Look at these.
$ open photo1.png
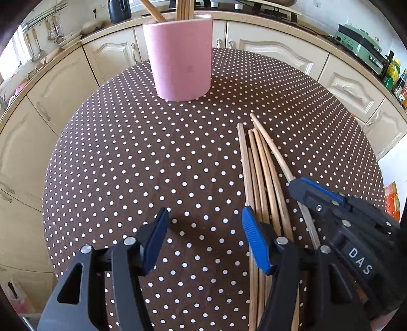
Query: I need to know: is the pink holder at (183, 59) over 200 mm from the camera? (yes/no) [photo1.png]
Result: No
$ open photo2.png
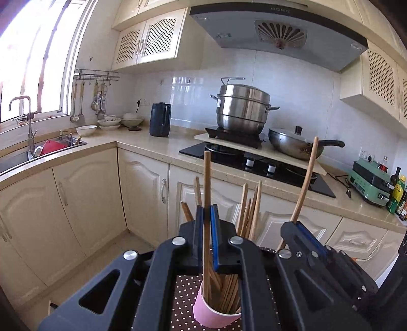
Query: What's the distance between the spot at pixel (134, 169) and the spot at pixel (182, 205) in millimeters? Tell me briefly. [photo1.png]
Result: They're about 60 mm apart.
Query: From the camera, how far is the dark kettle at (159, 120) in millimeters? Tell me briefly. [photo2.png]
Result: Maybe 963 mm.
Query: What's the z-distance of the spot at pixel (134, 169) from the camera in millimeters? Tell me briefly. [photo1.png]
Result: I'd say 140 mm.
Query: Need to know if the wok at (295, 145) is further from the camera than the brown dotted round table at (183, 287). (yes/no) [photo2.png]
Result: Yes
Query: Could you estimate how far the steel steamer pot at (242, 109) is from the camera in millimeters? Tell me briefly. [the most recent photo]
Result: It's 686 mm away.
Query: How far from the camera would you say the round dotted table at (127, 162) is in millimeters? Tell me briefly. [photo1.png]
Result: Somewhere near 143 mm.
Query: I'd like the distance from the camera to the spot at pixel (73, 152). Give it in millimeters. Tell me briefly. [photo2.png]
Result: Around 564 mm.
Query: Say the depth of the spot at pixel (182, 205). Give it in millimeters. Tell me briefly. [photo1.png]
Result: Roughly 125 mm.
